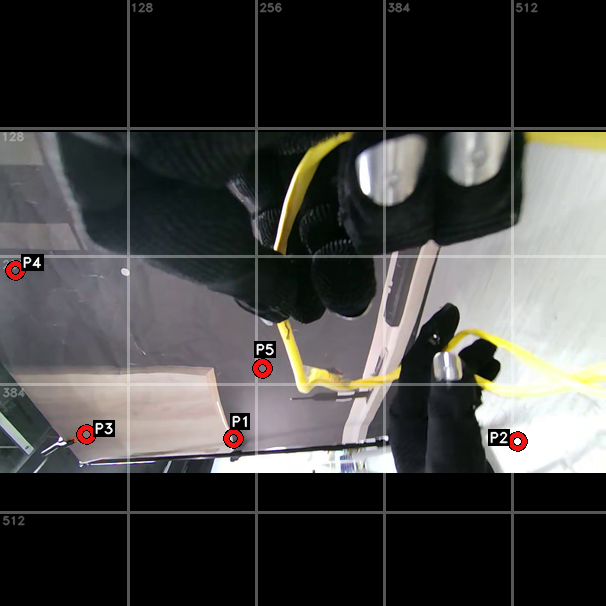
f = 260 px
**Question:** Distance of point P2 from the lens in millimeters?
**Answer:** 334

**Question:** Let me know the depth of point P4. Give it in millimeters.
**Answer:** 542

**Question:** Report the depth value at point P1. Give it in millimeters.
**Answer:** 943

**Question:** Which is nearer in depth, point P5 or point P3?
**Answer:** point P5

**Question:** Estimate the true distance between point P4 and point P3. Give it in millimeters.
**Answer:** 641

